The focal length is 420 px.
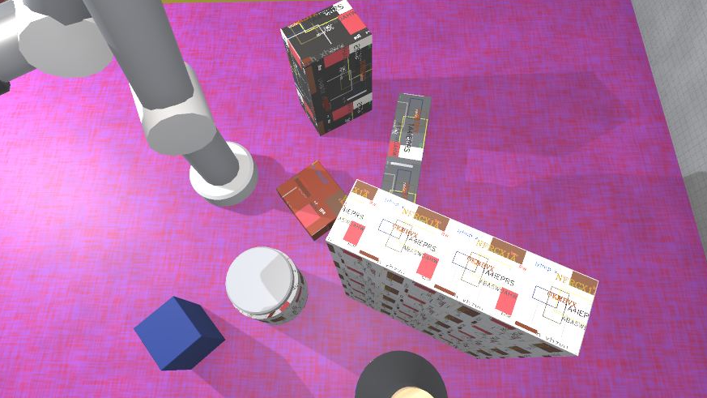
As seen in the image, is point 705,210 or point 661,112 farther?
point 661,112

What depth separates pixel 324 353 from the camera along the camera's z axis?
1.738 ft

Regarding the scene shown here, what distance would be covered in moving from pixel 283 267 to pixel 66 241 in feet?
1.183

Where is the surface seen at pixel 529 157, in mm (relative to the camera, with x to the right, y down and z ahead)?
(260, -61, 618)

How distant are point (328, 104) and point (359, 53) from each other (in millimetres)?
87

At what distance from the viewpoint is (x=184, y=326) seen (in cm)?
46.9

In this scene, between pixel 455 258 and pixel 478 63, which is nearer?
pixel 455 258

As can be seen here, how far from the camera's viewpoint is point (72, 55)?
37.2 cm

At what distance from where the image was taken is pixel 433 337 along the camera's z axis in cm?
52.7

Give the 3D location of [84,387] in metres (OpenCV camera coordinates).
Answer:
(-0.339, 0.238, 0.527)

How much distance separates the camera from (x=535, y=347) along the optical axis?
30.1 cm

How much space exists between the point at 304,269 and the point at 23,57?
373 mm

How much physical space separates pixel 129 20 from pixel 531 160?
531mm

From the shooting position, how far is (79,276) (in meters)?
0.580

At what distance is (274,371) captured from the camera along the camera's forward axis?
525 millimetres

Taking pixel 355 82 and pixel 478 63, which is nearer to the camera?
pixel 355 82

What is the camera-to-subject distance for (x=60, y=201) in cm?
62.2
